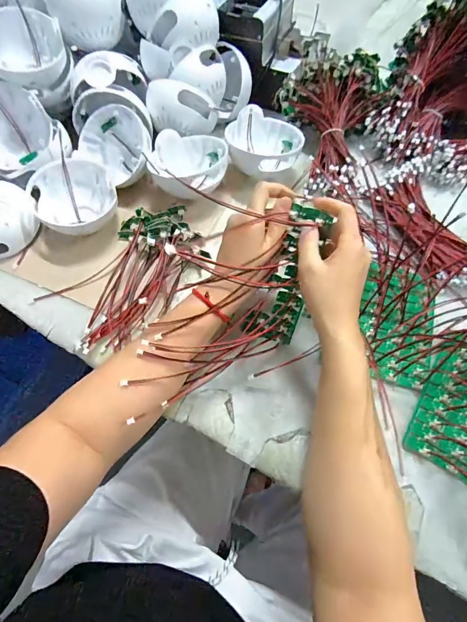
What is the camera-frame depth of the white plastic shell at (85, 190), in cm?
51.3
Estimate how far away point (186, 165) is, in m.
0.52
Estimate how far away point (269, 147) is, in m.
0.54
